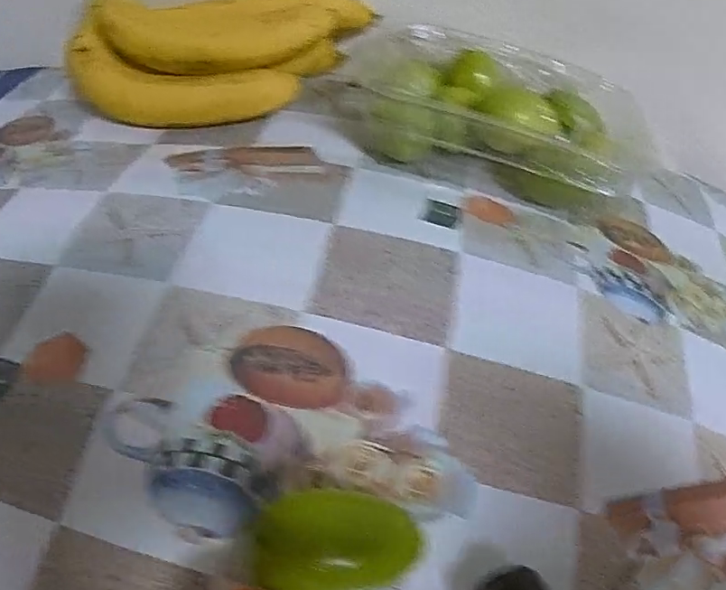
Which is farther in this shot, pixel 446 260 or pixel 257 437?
pixel 446 260

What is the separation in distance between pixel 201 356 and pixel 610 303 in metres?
0.212

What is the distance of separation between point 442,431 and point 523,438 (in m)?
0.036

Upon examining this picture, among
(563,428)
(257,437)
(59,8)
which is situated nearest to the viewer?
(257,437)

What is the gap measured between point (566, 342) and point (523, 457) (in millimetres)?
70

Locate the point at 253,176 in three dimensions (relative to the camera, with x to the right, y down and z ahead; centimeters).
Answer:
(-6.1, -7.1, 31.5)

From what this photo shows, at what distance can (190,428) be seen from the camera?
0.205m

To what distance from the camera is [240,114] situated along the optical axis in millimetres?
349

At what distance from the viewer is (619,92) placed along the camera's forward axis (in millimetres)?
364

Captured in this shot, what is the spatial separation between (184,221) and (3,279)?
0.102 meters

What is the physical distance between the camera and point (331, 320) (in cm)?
24.9

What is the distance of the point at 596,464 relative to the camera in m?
0.217

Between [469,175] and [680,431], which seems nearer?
[680,431]

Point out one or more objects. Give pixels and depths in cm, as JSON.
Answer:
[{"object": "checked tablecloth", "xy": [515, 276], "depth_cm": 28.3}]

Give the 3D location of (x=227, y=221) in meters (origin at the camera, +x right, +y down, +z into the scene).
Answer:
(-0.070, -0.040, 0.286)

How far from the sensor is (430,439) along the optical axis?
21.5cm

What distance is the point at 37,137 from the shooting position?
34.5 centimetres

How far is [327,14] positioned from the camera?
350mm
